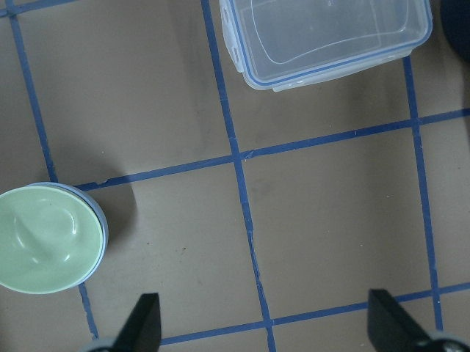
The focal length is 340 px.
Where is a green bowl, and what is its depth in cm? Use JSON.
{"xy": [51, 231], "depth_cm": 44.6}
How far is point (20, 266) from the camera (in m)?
0.419
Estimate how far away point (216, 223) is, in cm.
46.8
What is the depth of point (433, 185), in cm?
45.9
